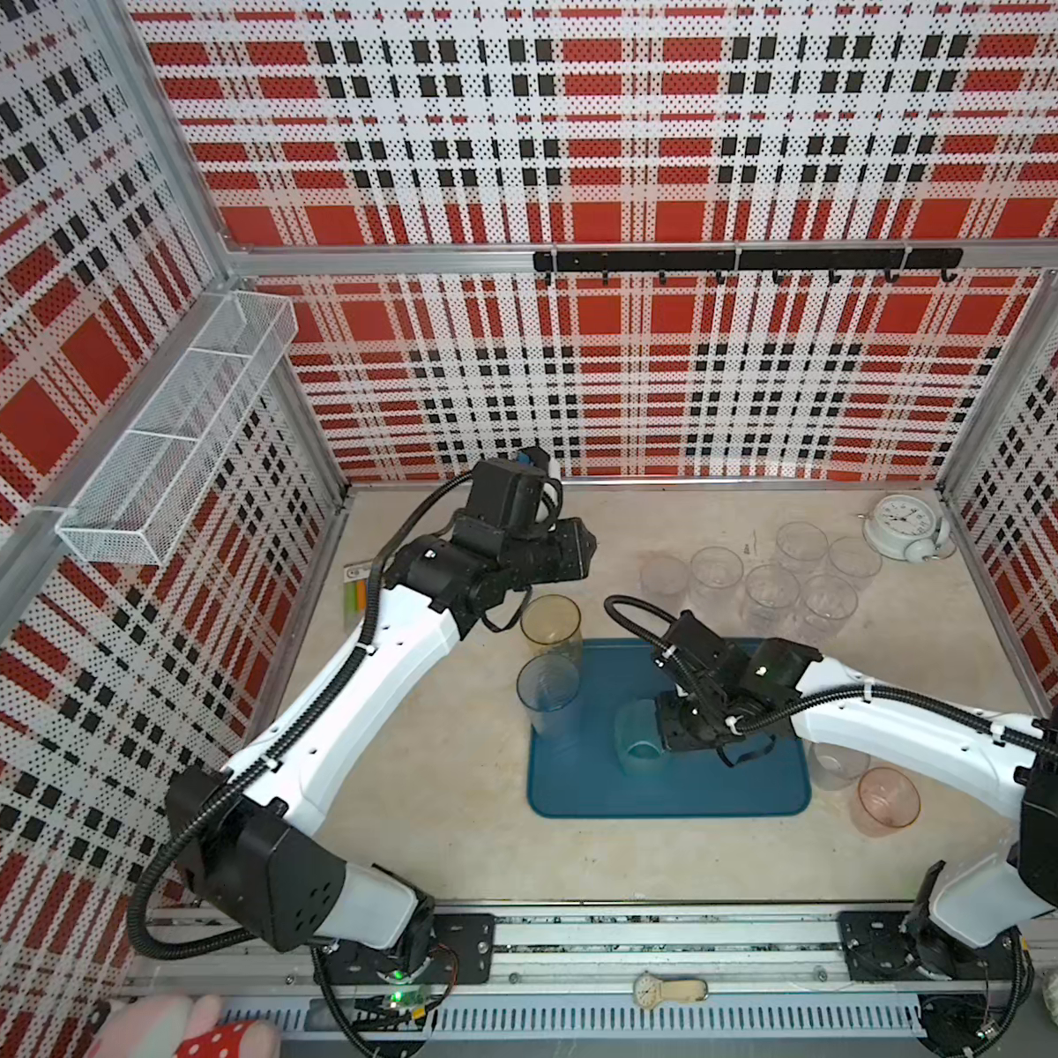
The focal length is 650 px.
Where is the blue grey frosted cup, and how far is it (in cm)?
(563, 718), 88.9 cm
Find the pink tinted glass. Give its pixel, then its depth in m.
(884, 801), 0.855 m
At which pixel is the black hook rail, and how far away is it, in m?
(893, 259), 0.899 m
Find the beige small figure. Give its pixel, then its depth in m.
(650, 990), 0.708 m
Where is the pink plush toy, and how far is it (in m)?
(162, 1023), 0.659 m
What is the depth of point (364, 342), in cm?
104.2
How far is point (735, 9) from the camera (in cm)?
71.2
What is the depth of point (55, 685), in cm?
65.0
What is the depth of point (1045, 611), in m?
1.004
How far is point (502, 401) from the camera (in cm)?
114.5
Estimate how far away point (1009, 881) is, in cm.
51.9
